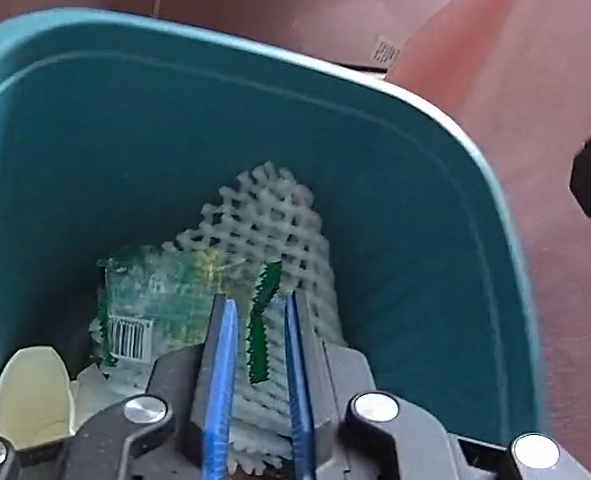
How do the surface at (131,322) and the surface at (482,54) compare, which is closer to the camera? surface at (131,322)
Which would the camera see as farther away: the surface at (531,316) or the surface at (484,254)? surface at (484,254)
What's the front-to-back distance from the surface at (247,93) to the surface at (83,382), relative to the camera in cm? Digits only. 3.4
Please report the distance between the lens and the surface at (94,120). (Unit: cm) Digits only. 18.2
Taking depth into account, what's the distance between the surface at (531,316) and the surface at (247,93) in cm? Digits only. 12.8
